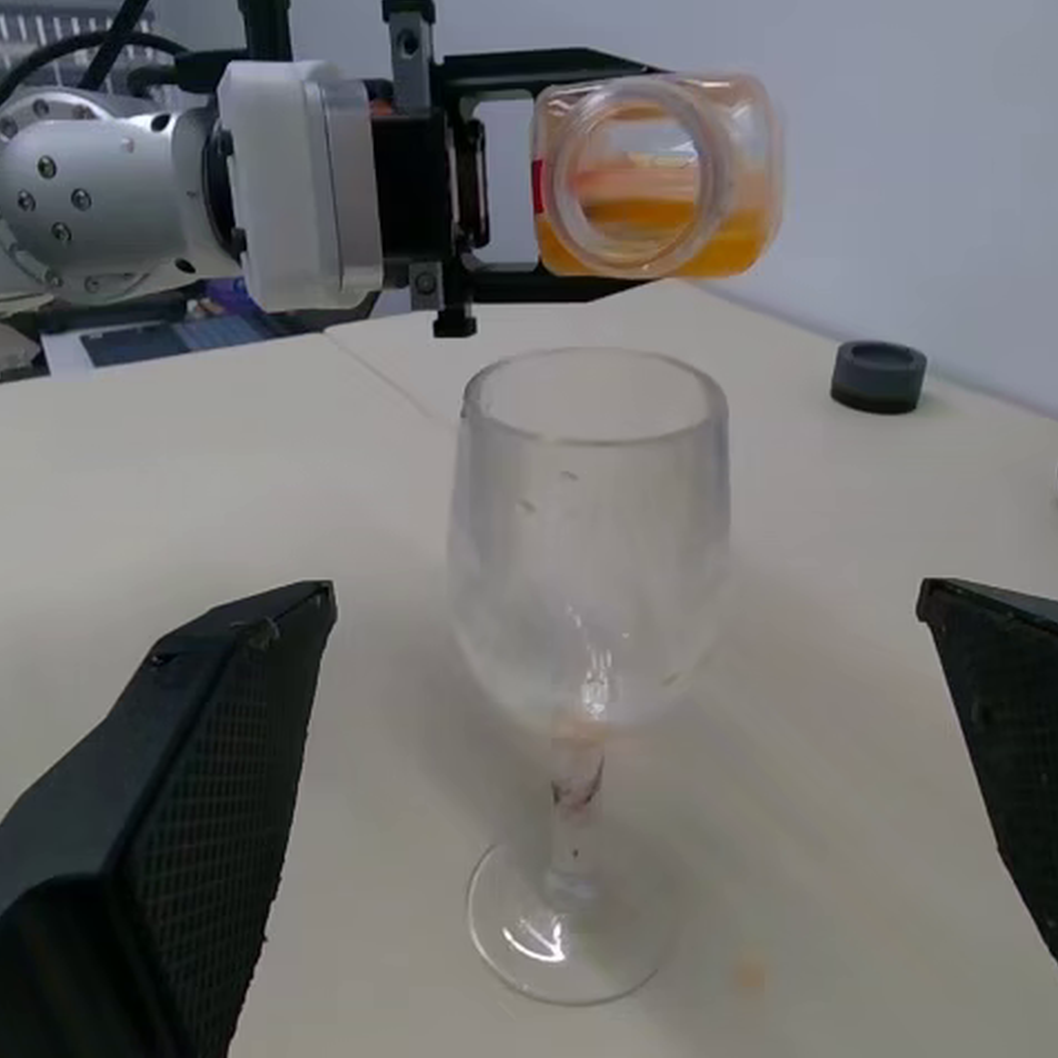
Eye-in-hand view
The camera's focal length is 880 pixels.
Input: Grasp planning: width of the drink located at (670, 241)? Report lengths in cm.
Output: 5.3 cm
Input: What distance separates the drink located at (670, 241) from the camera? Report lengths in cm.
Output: 18.9 cm
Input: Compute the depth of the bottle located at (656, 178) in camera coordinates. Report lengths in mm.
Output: 186 mm
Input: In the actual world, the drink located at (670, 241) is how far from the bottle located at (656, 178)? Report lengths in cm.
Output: 1.3 cm
